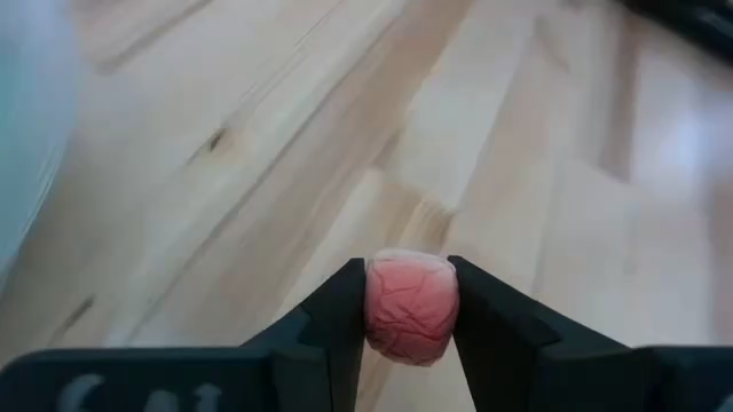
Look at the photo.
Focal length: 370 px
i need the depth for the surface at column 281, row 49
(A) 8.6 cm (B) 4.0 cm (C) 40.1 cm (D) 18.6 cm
D

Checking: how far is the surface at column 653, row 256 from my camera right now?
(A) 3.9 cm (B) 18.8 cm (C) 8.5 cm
B

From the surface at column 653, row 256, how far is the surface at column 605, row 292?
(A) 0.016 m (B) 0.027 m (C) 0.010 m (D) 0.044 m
D

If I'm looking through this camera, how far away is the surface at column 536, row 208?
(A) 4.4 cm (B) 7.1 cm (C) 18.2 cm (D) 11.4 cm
C

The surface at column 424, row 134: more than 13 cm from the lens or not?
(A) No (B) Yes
B

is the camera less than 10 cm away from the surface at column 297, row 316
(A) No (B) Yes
B

